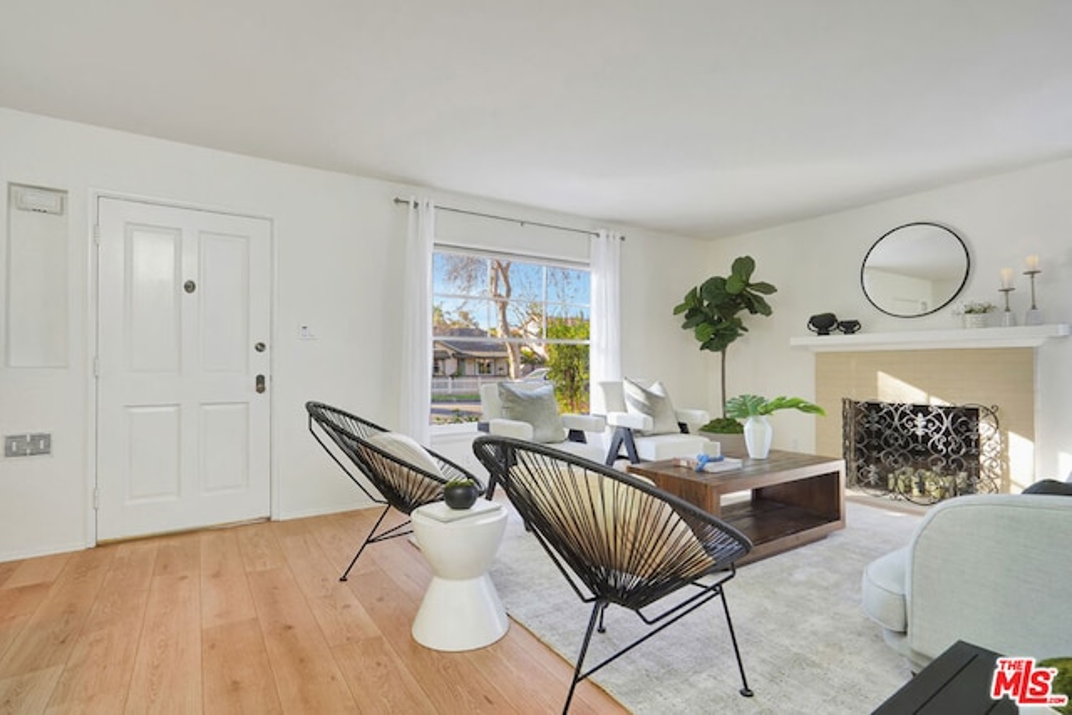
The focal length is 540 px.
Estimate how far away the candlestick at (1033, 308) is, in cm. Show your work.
Edges: (1032, 269), (1033, 324)
Physical size ≈ 35.9 cm
Apparent size = sqrt((1033 - 1032)^2 + (324 - 269)^2) = 55 px
Depth = focal length * physical size / apparent size = 540 * 35.9 / 55 = 352.5 cm
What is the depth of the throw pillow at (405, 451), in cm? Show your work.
Edges: (370, 436), (441, 475)
Physical size ≈ 34.5 cm
Apparent size = sqrt((441 - 370)^2 + (475 - 436)^2) = 81 px
Depth = focal length * physical size / apparent size = 540 * 34.5 / 81 = 230.0 cm
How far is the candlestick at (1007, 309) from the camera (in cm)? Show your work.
Edges: (1007, 287), (1007, 326)
Physical size ≈ 26.8 cm
Apparent size = 326 - 287 = 39 px
Depth = focal length * physical size / apparent size = 540 * 26.8 / 39 = 371.1 cm
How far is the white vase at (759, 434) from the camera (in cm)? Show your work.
Edges: (757, 415), (757, 460)
Physical size ≈ 26.2 cm
Apparent size = 460 - 415 = 45 px
Depth = focal length * physical size / apparent size = 540 * 26.2 / 45 = 314.4 cm
